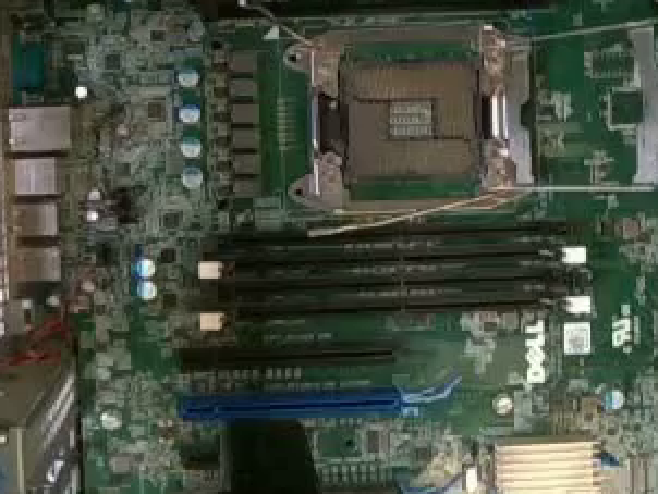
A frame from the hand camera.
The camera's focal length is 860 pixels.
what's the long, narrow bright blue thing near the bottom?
an expansion card slot

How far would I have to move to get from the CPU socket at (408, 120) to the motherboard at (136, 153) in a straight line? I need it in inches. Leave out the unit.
4.5

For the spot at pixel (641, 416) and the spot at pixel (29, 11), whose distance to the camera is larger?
spot at pixel (641, 416)

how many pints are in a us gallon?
there are 8 pints in a us gallon.

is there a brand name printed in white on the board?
yes, there is

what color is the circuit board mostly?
the circuit board is mostly green.

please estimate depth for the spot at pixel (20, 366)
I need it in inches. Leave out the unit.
11.9

